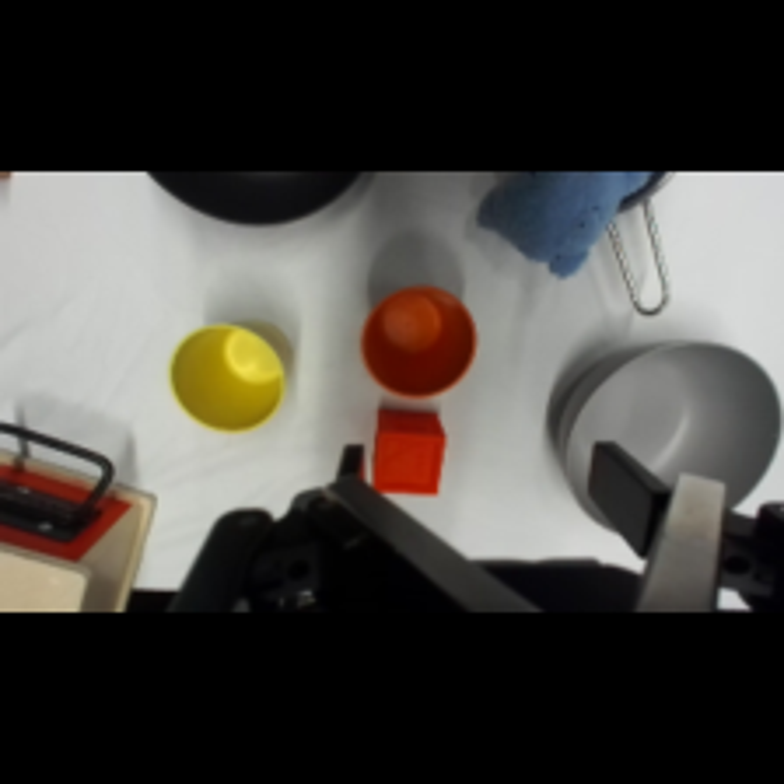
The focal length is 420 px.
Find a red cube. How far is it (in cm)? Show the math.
Location: (411, 449)
Edge pixels: (405, 490), (412, 410)
Size in pixels = sqrt((412 - 405)^2 + (490 - 410)^2) = 80 px
True size ≈ 7.1 cm
Depth = focal length * true size / size in pixels = 420 * 7.1 / 80 = 37.3 cm
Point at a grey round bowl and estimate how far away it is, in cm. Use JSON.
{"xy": [673, 411], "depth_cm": 39.7}
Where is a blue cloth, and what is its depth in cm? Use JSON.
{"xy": [558, 218], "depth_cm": 25.6}
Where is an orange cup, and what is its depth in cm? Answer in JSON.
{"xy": [418, 341], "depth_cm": 36.8}
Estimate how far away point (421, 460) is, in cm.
35.6
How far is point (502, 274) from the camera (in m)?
0.36
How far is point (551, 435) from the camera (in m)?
0.41
